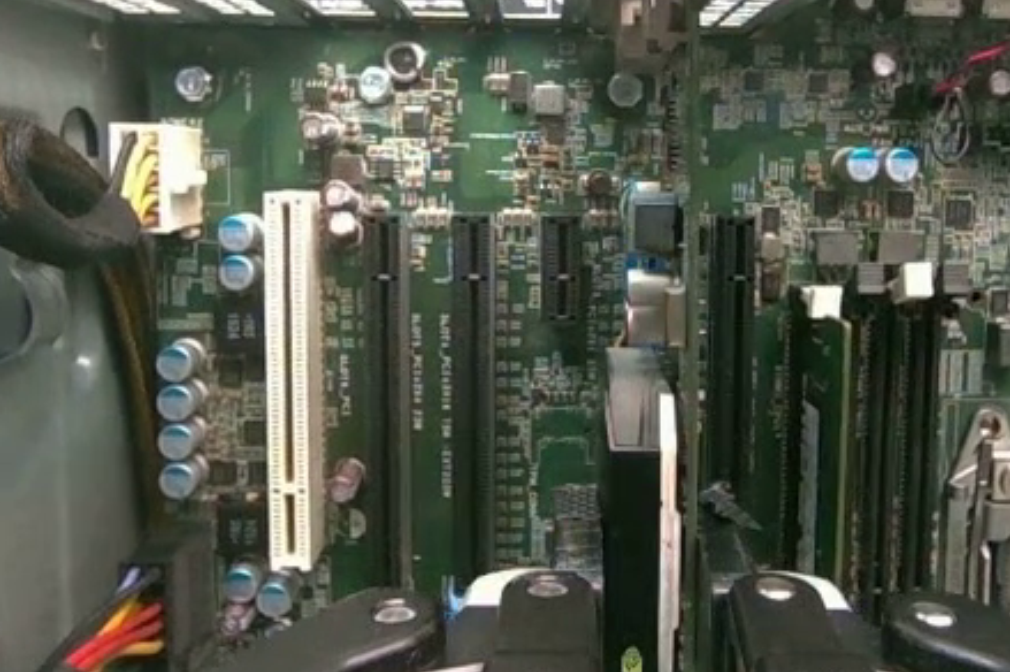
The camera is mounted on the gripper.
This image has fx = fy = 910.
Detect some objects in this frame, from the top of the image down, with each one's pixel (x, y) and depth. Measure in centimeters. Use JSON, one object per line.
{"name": "blue silver capacitor", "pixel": [900, 166], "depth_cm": 21.4}
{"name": "blue silver capacitor", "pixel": [242, 231], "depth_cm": 20.5}
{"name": "white PCI slot", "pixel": [291, 245], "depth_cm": 20.2}
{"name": "black PCIe slot", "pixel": [385, 245], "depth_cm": 20.9}
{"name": "black PCIe slot", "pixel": [472, 254], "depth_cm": 21.1}
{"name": "black PCIe slot", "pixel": [730, 268], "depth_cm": 21.6}
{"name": "blue silver capacitor", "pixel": [238, 272], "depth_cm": 20.6}
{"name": "black PCIe slot", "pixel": [564, 286], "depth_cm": 21.3}
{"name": "blue silver capacitor", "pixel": [180, 360], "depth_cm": 20.8}
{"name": "blue silver capacitor", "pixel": [178, 401], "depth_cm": 20.8}
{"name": "blue silver capacitor", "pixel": [180, 440], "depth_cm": 20.8}
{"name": "blue silver capacitor", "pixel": [180, 482], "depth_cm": 20.8}
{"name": "blue silver capacitor", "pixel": [242, 583], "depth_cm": 21.1}

